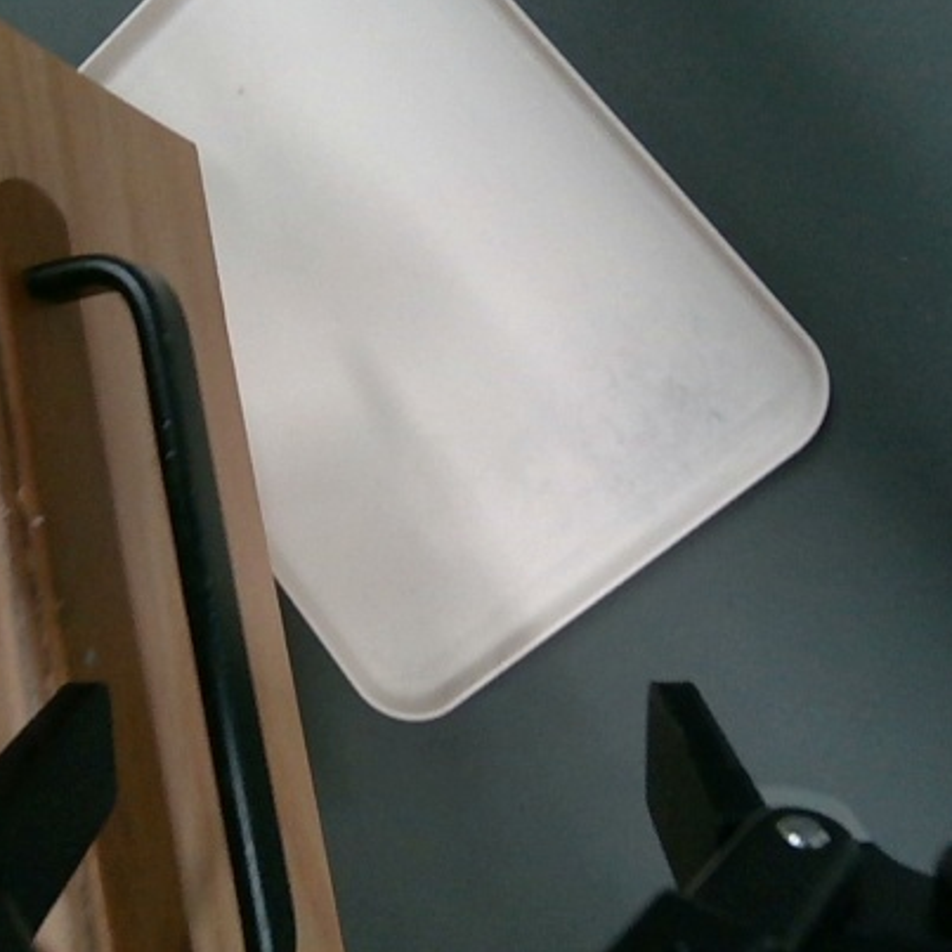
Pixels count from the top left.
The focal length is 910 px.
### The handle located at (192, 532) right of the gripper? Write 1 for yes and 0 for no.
0

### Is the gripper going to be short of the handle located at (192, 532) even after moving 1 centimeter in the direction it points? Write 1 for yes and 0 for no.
1

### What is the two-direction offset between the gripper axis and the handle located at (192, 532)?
3.8 cm to the left, 2.1 cm up

